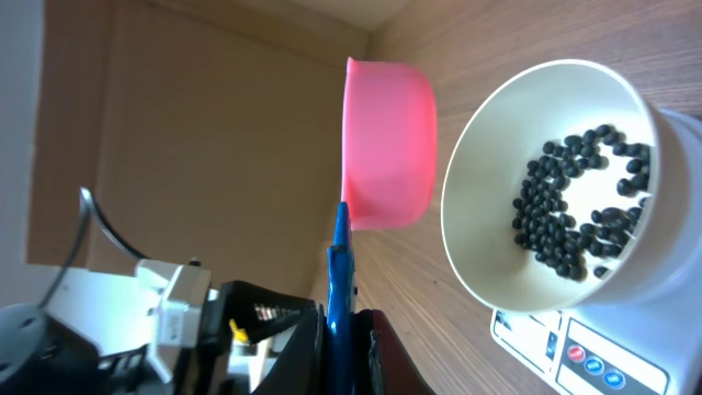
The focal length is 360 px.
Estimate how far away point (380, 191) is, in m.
0.135
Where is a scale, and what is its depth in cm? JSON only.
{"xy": [622, 347], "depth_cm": 23.2}
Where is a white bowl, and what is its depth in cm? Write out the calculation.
Position in the image: (566, 97)
Endpoints: (442, 201), (684, 167)
Size in the image = √((684 - 442)² + (201 - 167)²) = 244 px
Real size ≈ 16.1 cm
Depth = focal length × real size / size in the image = 360 × 16.1 / 244 = 23.8 cm
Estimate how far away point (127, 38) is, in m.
0.806
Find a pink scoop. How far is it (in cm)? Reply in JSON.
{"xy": [388, 140], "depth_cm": 13.3}
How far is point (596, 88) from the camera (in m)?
0.220
